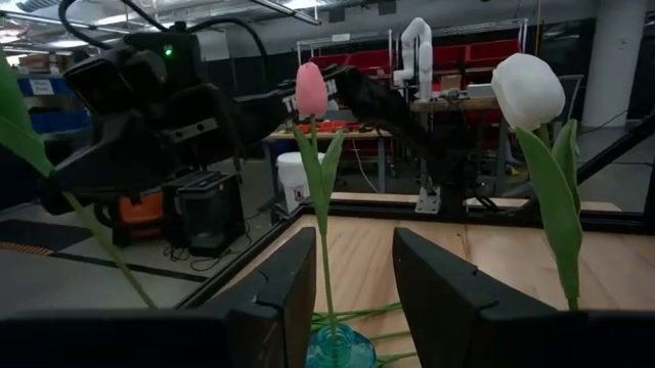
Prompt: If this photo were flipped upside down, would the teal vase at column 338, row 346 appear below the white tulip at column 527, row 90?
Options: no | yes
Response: no

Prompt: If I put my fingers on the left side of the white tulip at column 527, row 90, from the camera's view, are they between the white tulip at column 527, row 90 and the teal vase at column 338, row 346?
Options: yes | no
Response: yes

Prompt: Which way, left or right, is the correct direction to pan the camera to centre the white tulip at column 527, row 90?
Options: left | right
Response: right

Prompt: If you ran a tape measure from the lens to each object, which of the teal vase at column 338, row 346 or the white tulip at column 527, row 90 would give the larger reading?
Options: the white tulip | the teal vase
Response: the teal vase

